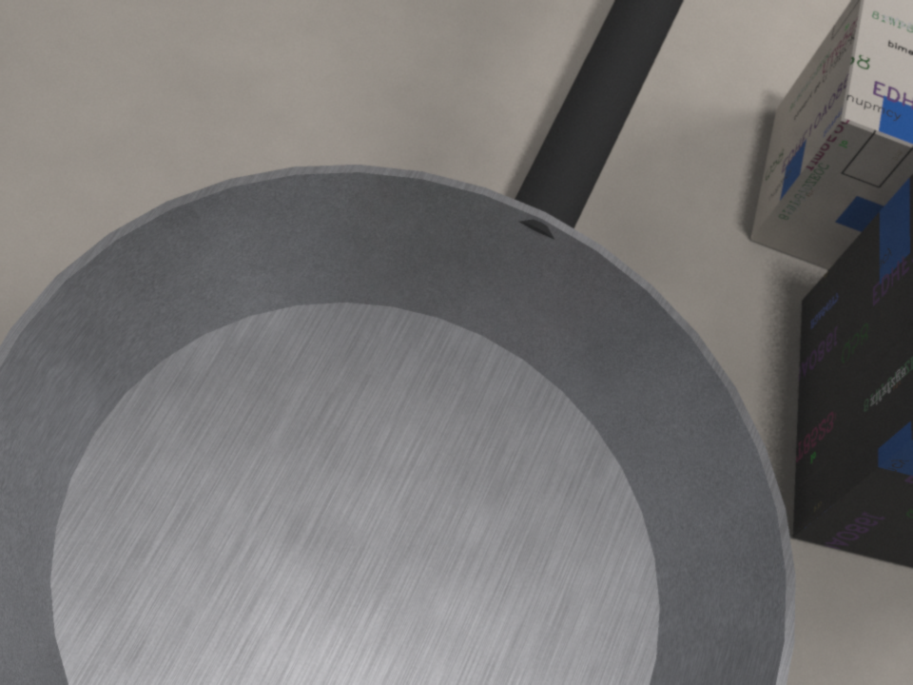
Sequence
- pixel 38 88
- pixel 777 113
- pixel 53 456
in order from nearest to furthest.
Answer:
pixel 53 456
pixel 38 88
pixel 777 113

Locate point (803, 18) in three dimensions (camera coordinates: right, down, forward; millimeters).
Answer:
(144, -135, 599)

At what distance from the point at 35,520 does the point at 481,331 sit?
158 millimetres

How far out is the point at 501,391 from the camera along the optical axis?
47.6cm

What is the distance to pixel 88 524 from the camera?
1.387 ft

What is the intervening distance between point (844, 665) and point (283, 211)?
23.0 centimetres

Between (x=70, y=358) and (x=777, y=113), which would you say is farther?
(x=777, y=113)

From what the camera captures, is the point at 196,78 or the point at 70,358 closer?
the point at 70,358

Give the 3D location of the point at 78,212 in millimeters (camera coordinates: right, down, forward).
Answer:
(-125, -43, 476)

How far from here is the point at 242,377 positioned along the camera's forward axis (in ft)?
1.50

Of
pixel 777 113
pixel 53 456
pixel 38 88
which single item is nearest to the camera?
pixel 53 456

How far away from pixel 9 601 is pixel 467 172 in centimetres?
22.5

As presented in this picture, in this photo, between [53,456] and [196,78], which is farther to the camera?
[196,78]

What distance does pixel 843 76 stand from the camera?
1.606 feet

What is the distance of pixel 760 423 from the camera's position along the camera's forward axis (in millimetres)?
499

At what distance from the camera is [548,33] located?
0.56 meters

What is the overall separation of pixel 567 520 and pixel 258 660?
0.355ft

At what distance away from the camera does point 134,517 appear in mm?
427

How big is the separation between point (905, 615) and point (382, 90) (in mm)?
259

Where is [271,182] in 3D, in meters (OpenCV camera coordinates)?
(-0.057, -0.050, 0.446)

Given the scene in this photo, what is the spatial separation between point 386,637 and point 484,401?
88mm

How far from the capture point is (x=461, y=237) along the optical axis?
469 mm

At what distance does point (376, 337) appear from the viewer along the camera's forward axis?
47.5cm
